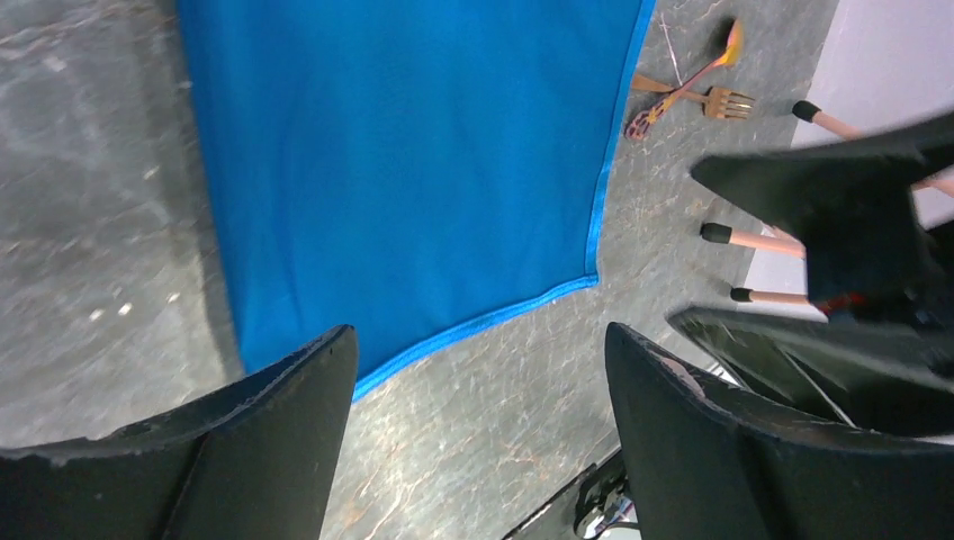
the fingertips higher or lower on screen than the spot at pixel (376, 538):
higher
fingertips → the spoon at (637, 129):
23.8 cm
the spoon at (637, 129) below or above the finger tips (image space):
above
